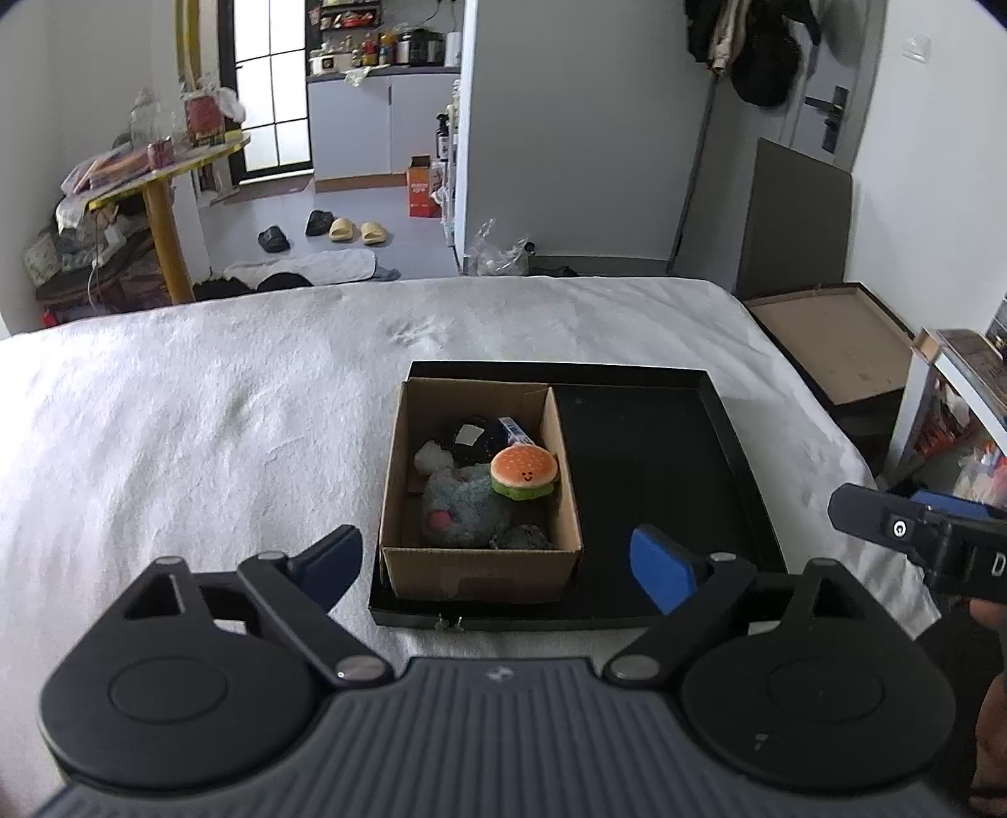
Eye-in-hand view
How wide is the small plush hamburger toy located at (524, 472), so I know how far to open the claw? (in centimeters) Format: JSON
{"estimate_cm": 5.9}
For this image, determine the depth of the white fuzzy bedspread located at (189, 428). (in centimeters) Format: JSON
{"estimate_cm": 53.4}
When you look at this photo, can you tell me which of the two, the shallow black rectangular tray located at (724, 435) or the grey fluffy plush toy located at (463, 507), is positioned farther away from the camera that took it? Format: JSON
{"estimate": "shallow black rectangular tray"}
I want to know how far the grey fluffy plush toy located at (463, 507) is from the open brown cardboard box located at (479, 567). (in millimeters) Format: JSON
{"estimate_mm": 61}
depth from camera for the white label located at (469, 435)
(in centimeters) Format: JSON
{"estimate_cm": 46.6}
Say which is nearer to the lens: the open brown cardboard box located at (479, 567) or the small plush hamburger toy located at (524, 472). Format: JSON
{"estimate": "open brown cardboard box"}
